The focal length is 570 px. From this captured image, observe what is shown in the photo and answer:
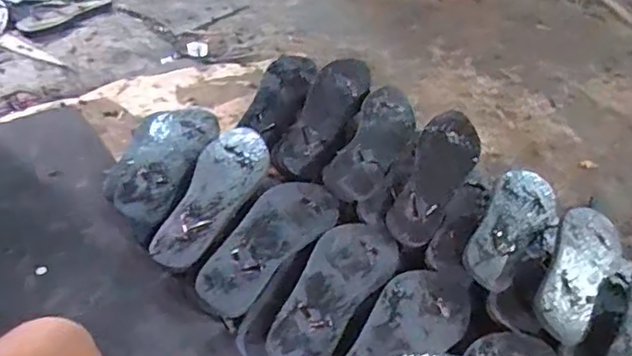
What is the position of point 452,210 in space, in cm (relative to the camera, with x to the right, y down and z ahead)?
(19.1, 4.4, 79.1)

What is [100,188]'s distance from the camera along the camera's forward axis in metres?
0.858

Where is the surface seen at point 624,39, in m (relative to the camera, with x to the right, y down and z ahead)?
(0.865, -0.389, 1.594)

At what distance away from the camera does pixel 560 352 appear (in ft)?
2.150

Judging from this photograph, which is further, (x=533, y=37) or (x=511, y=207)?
(x=533, y=37)

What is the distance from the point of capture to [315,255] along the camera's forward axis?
716mm

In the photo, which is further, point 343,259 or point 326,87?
point 326,87

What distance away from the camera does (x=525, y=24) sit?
1.597 metres

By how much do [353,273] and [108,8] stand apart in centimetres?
95.3

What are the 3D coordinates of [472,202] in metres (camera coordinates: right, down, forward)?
(0.222, 0.035, 0.807)

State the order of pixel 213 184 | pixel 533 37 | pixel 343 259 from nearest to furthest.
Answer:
pixel 343 259 → pixel 213 184 → pixel 533 37

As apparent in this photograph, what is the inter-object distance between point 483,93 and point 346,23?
406 millimetres

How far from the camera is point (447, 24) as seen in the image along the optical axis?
1487 millimetres

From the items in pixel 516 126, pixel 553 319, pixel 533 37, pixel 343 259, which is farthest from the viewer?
pixel 533 37

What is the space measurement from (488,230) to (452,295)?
0.312 feet

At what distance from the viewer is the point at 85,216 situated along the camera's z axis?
820mm

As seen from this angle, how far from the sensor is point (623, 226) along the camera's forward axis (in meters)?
0.997

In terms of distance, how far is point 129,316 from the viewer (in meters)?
0.697

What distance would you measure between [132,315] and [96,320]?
4.2 centimetres

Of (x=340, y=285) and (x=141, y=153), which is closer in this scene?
(x=340, y=285)

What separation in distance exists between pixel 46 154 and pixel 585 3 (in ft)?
5.218

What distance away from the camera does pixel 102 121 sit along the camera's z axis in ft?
3.271

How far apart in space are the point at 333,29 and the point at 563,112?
570 millimetres
